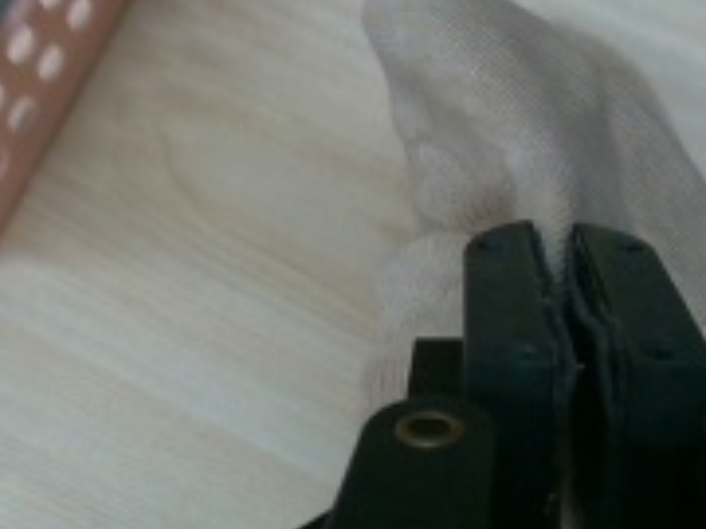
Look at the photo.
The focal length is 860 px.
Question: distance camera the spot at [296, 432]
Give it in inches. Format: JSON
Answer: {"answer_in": 9}

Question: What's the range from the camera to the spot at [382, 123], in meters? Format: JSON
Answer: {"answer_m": 0.24}

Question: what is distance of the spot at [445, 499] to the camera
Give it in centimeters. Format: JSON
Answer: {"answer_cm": 6}

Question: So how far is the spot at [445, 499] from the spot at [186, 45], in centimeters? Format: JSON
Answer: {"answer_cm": 21}

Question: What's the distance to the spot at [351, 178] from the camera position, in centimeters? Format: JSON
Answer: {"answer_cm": 24}

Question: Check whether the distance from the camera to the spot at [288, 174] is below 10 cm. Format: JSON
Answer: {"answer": false}

